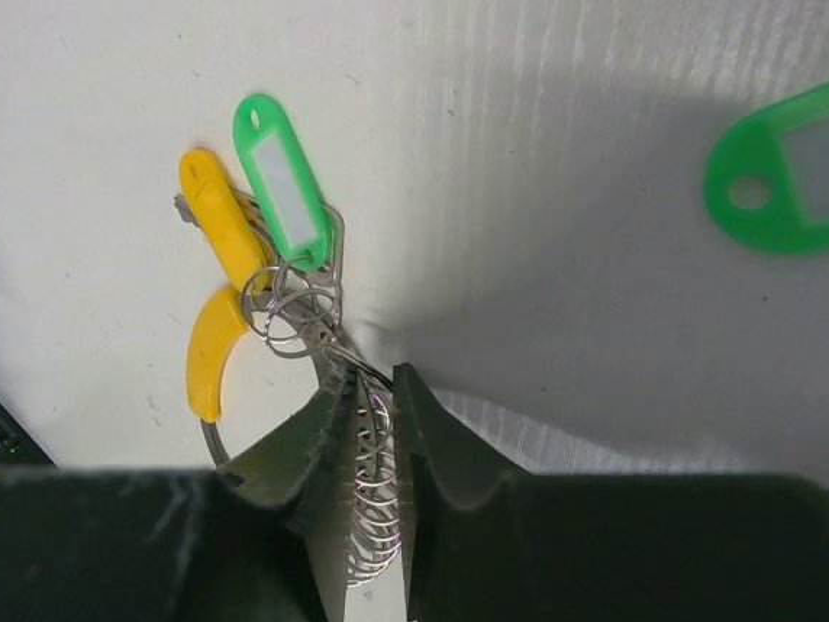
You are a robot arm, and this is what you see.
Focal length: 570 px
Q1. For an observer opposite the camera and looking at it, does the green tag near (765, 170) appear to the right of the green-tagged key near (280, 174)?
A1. No

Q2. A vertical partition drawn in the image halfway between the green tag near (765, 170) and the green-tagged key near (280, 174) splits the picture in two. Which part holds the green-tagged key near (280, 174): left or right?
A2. Left

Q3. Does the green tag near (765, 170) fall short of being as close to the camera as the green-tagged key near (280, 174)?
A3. No

